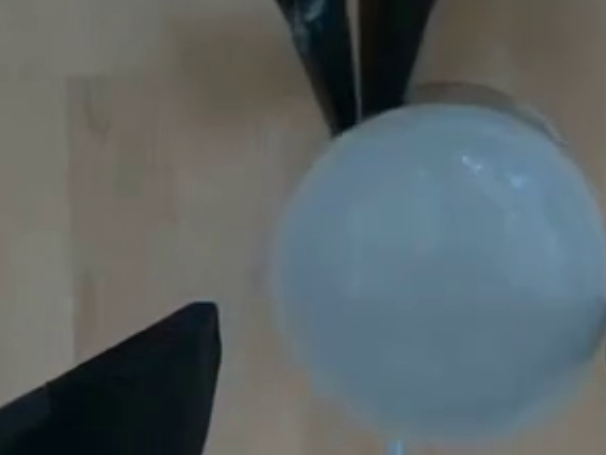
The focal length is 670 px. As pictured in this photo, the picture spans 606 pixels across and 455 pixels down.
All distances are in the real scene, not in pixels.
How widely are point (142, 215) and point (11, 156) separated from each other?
2.27 inches

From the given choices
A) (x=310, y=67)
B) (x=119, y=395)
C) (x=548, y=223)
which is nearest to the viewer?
(x=119, y=395)

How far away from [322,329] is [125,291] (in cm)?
16.5

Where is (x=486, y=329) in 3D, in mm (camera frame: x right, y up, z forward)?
(30, -17, 109)

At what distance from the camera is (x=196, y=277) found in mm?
261

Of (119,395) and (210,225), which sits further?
(210,225)

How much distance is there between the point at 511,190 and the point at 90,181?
198mm

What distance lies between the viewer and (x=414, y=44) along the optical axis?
0.622ft

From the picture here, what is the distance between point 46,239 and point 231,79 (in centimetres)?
9.4

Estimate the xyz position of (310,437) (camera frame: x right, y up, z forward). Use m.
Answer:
(0.003, -0.077, 0.253)

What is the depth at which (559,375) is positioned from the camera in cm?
10.8

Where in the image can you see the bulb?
(438, 269)

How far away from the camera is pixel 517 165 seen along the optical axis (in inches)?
4.28

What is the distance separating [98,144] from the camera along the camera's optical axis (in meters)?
0.269

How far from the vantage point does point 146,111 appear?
26.7 centimetres

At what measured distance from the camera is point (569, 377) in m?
0.109

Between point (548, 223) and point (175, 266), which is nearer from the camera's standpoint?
point (548, 223)

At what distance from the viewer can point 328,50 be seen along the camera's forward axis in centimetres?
18.4
